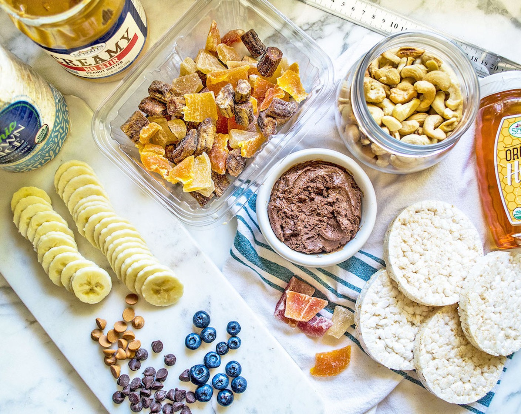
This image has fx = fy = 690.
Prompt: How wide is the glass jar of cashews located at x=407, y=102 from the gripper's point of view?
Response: 4.0 in

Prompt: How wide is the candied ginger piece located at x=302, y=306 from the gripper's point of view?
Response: 1.0 in

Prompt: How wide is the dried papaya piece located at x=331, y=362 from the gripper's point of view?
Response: 0.9 in

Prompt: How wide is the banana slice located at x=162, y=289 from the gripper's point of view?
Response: 1.4 in

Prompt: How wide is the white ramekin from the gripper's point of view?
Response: 4.0 in

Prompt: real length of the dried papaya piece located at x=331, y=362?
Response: 1.6 in

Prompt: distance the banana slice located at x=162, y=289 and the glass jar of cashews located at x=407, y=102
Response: 10.2 in

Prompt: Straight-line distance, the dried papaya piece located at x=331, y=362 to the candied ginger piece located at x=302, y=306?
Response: 2.2 in

